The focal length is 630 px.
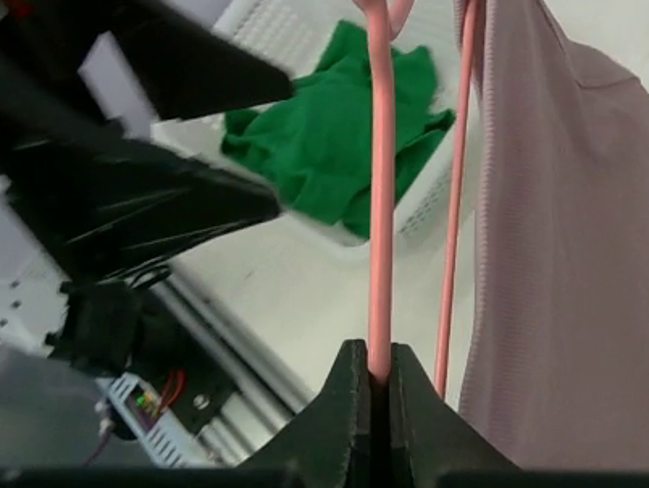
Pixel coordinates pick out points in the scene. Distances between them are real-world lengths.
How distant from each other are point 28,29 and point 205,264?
0.477 m

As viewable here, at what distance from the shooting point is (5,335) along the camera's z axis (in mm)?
552

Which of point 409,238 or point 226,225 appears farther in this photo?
point 409,238

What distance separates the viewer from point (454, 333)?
21.54 inches

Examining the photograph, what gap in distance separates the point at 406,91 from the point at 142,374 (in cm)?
39.6

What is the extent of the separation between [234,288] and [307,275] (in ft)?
0.301

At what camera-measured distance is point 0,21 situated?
0.260 meters

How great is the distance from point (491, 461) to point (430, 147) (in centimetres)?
53.7

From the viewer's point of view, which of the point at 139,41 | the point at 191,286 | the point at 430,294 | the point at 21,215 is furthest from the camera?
the point at 191,286

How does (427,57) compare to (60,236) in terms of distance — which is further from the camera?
(427,57)

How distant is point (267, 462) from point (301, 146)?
1.800 ft

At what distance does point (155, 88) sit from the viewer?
33.2cm

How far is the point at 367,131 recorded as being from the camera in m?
0.606

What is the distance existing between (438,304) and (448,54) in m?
0.255

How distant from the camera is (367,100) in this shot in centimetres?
61.8

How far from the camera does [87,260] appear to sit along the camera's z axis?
25.6cm

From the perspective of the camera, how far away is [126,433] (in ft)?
2.280

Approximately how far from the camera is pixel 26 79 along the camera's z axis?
0.224 metres

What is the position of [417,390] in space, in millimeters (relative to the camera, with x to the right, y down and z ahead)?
(16, 25, 105)

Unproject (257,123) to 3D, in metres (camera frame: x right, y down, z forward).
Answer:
(-0.070, -0.128, 0.692)

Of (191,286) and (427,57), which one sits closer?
(427,57)

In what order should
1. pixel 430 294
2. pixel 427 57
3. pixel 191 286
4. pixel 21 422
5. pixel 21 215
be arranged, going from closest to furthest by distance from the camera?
pixel 21 215, pixel 430 294, pixel 427 57, pixel 191 286, pixel 21 422

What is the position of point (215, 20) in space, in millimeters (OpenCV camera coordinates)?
(-148, -306, 896)
